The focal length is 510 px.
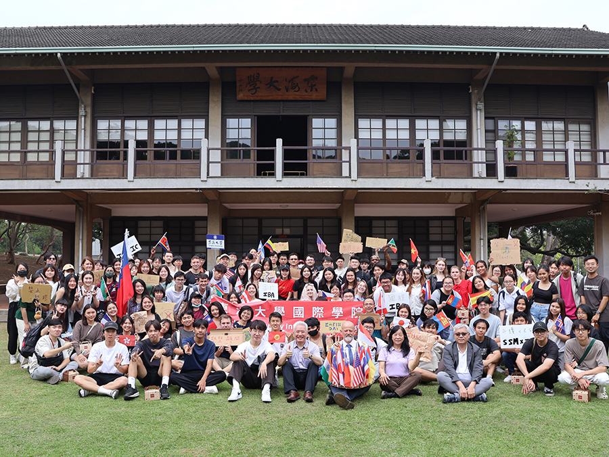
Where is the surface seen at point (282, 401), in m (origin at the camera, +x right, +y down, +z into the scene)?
(-0.28, 2.17, 6.42)

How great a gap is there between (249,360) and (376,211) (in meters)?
10.8

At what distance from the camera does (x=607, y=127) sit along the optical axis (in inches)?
642

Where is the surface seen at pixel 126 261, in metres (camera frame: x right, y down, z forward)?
(-2.95, 0.54, 8.50)

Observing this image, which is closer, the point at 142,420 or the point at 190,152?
the point at 142,420

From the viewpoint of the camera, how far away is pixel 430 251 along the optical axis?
57.4ft

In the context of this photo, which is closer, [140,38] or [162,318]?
[162,318]

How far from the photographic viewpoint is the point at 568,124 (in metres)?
16.4

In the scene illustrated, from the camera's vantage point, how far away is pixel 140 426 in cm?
537

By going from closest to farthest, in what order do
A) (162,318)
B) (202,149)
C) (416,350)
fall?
(416,350), (162,318), (202,149)

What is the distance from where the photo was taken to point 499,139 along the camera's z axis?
53.2 feet

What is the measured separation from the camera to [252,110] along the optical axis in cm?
1603

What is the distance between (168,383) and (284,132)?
14.3 metres

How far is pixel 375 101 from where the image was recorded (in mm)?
16156

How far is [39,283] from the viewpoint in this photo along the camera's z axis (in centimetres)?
840

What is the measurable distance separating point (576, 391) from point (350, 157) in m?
9.07

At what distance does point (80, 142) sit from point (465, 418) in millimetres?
14202

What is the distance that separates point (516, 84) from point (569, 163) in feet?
11.5

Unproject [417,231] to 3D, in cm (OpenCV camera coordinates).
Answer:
(388, 10, 1758)

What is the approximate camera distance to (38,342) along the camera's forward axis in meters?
7.48

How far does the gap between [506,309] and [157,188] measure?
9.82m

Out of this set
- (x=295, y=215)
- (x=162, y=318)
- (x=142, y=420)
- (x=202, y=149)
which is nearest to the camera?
(x=142, y=420)

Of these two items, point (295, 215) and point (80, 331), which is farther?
point (295, 215)
